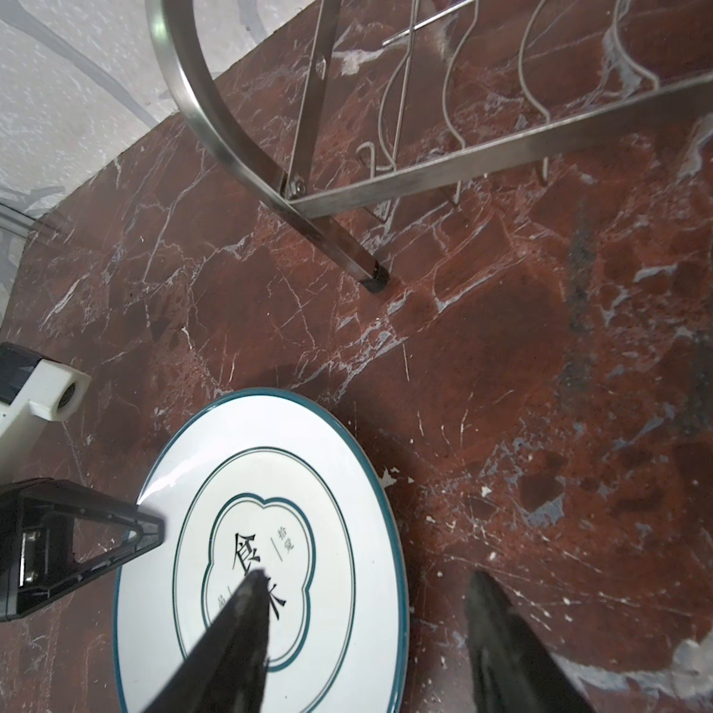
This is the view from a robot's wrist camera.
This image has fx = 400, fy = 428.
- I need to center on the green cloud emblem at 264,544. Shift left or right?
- Left.
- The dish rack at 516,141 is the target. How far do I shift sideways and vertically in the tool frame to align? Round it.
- 5 cm right / 9 cm up.
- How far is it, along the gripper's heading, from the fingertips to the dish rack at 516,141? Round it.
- Approximately 7 cm.
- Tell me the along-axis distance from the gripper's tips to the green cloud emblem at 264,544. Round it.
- Approximately 10 cm.
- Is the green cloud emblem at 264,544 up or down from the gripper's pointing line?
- Down.
